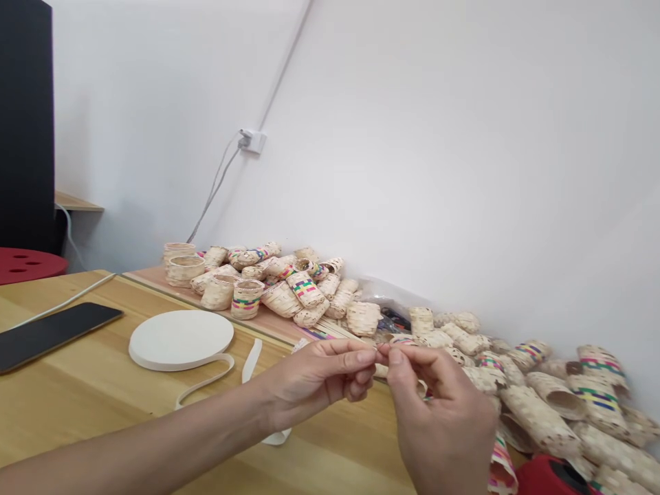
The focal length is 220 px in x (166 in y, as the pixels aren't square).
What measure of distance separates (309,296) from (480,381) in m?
0.414

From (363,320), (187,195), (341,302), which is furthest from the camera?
(187,195)

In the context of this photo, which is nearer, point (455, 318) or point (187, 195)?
point (455, 318)

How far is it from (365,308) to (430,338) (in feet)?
0.604

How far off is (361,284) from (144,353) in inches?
24.44

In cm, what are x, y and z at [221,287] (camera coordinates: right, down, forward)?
(-25.7, 12.9, 51.8)

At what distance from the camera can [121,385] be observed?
30.7 centimetres

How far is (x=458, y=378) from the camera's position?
156 millimetres

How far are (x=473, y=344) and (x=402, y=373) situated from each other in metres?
0.557

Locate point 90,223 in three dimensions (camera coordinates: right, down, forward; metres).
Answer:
(-1.140, -0.148, 1.049)

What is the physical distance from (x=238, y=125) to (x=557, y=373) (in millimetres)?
1335

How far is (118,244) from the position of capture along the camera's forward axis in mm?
1037

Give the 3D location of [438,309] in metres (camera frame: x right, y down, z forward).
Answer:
(0.390, 0.295, 0.771)

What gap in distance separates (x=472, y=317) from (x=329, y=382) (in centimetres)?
64.7

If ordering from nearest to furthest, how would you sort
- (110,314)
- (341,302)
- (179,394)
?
(179,394) → (110,314) → (341,302)

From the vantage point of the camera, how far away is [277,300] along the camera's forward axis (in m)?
0.553

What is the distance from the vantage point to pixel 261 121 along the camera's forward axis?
2.527 ft

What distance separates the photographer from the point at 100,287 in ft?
1.633

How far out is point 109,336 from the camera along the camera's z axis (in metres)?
0.380

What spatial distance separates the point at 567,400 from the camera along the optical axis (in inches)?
17.64

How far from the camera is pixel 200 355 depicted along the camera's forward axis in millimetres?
370
